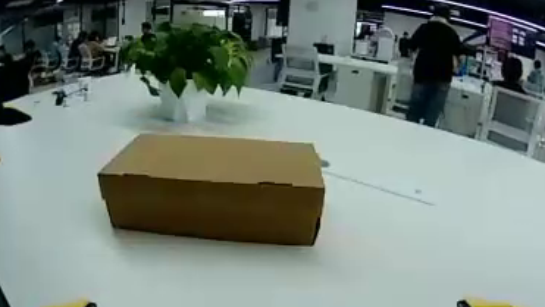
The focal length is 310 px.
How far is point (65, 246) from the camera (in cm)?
35.0
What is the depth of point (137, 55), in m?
0.751
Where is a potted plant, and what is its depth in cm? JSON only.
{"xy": [194, 59], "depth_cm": 76.6}
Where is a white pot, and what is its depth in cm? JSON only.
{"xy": [188, 109], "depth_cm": 86.0}
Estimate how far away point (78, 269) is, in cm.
31.8
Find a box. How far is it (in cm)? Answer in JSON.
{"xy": [172, 184], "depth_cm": 36.8}
